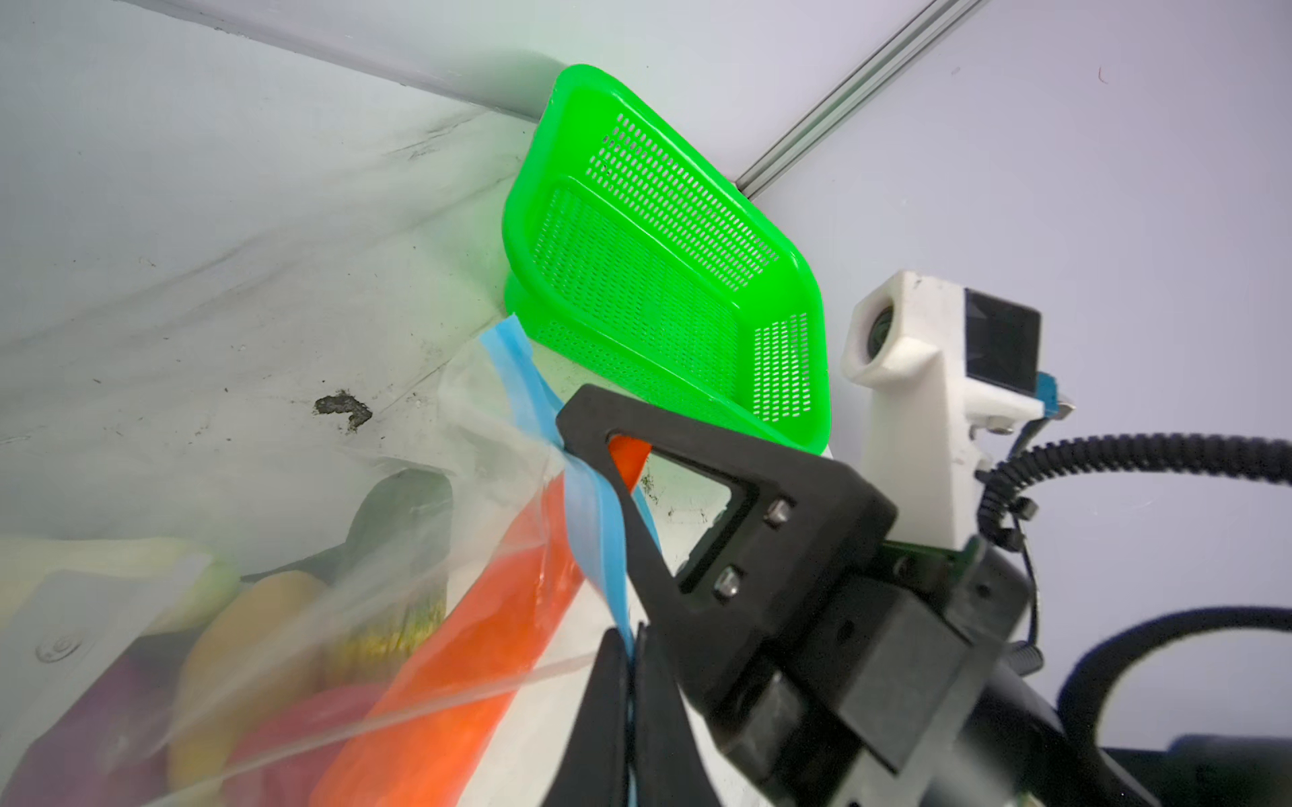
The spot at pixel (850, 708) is 28 centimetres above the tabletop.
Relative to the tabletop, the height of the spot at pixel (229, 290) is 0 centimetres.
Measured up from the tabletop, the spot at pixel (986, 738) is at 28 centimetres.
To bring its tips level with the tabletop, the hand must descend 25 centimetres.
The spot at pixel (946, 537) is 29 centimetres above the tabletop.
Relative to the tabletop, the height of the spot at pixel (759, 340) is 2 centimetres.
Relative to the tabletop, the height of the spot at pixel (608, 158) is 4 centimetres.
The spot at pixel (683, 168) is 8 centimetres above the tabletop.
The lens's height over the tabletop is 34 centimetres.
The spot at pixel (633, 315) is 0 centimetres above the tabletop.
